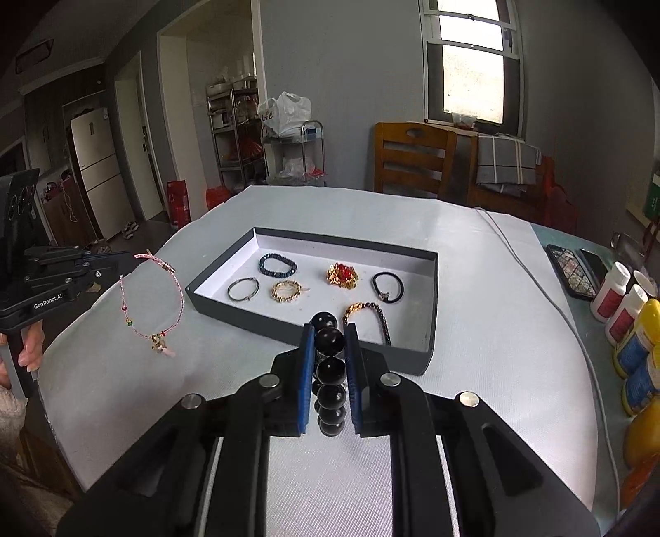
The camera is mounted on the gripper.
the tabletop located at 474,331 z-depth = 25.7 cm
the tray located at 429,351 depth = 19.7 cm
real distance the tabletop located at 474,331 to the point at 269,139 = 130.4 cm
the point at 269,139 observed depth = 119.7 cm
distance from camera to the point at 236,171 = 241.1 cm
the point at 278,197 vs the point at 514,351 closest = The point at 514,351
the point at 279,428 camera distance = 6.1 cm
additional distance the point at 268,209 beyond the point at 122,357 = 32.7 cm
